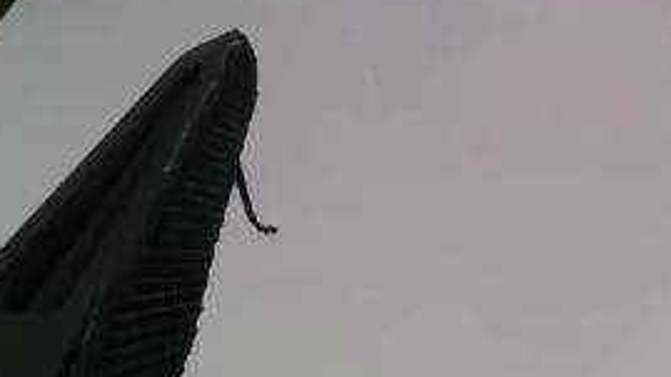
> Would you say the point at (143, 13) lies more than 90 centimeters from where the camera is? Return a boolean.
false
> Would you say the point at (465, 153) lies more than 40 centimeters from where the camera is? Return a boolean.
false
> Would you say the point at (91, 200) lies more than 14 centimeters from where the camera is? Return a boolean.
false
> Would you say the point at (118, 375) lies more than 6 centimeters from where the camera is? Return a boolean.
true
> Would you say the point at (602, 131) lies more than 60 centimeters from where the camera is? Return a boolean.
false
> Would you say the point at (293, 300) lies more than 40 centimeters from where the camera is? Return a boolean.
false
